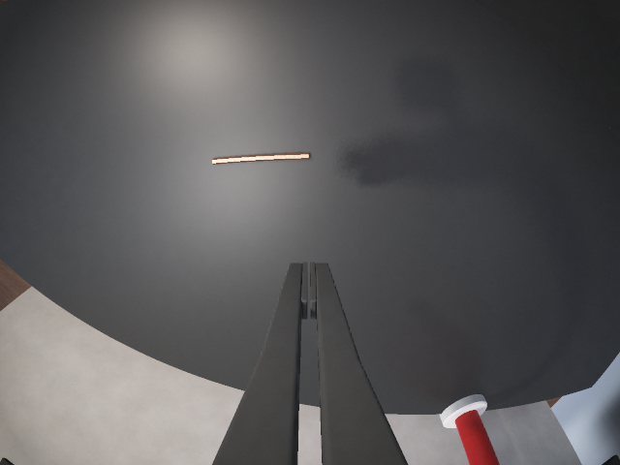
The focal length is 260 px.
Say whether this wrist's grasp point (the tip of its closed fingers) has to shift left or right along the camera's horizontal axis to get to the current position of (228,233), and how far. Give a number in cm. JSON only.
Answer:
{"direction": "left", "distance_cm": 7.6}

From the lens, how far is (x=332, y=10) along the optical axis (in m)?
0.162

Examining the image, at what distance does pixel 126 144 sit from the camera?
20.6 centimetres

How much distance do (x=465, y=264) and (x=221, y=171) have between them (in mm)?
257

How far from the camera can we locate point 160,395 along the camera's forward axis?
1.356 feet

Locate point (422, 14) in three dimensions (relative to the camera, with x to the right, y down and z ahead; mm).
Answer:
(98, -190, 158)

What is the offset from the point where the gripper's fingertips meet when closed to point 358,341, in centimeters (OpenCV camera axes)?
(5.7, 10.9, 16.8)

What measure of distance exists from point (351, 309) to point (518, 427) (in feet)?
2.880

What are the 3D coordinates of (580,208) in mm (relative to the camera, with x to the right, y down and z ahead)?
(354, -31, 211)

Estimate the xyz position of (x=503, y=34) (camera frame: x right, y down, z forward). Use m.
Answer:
(0.189, -0.194, 0.154)

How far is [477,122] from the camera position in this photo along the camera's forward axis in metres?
0.191

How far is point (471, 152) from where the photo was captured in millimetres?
201

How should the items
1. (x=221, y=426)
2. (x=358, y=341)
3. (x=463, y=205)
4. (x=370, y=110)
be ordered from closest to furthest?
(x=370, y=110), (x=463, y=205), (x=358, y=341), (x=221, y=426)

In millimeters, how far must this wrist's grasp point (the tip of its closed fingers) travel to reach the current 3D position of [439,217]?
168

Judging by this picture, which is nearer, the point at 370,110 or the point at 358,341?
the point at 370,110

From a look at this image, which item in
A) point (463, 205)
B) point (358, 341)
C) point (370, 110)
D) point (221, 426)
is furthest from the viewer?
point (221, 426)

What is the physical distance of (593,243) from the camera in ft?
0.746

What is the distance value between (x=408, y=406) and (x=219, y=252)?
1.206 feet

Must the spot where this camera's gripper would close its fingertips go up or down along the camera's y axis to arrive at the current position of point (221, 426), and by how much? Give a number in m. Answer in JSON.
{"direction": "down", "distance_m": 0.373}

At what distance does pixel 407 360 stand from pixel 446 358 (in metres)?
0.060

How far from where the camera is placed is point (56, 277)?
273mm

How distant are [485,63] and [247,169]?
0.799 ft

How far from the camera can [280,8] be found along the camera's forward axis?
0.163 m

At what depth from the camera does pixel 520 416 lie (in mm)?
536

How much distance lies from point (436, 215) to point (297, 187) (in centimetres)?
13.0
